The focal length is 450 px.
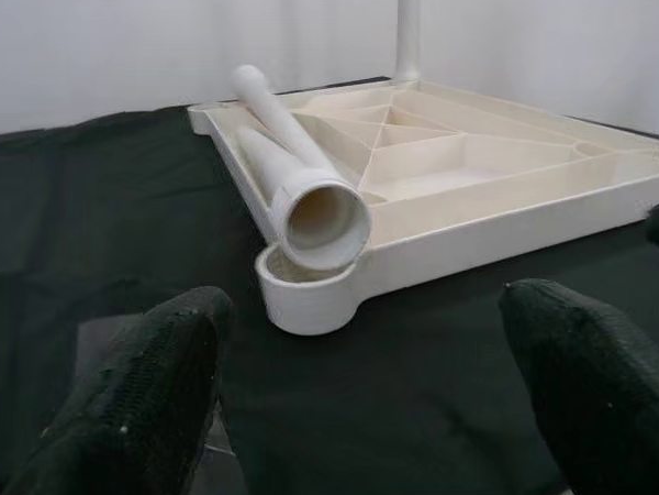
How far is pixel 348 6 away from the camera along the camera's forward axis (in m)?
0.826

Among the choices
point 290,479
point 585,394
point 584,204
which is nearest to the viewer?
point 585,394

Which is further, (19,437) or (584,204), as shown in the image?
(584,204)

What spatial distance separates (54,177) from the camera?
1.631ft

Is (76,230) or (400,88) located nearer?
(76,230)

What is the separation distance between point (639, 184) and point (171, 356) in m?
0.317

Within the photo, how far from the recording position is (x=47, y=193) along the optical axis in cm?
45.7

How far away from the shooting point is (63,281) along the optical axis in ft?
1.000

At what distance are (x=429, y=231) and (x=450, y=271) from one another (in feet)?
0.108

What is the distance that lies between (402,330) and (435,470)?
0.241ft

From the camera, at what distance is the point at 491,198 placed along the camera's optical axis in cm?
29.1

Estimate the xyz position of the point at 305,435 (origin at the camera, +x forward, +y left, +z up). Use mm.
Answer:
(187, 10, -79)

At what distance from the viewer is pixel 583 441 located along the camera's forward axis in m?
0.070

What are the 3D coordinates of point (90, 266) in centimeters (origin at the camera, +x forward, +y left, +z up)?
(32.0, 17.0, -1.4)

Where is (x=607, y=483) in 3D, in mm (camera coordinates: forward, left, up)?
(65, -42, -35)

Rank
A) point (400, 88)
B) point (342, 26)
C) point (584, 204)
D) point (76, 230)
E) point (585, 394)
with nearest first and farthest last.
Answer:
point (585, 394), point (584, 204), point (76, 230), point (400, 88), point (342, 26)

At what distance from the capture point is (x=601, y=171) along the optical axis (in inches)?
13.06

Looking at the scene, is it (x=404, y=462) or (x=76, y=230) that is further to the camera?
(x=76, y=230)

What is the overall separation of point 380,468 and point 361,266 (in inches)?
3.84

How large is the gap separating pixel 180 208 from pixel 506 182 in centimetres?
27.3

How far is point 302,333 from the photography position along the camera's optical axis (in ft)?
0.747

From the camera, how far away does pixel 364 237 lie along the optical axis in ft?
0.718

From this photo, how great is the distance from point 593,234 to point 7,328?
0.373 meters
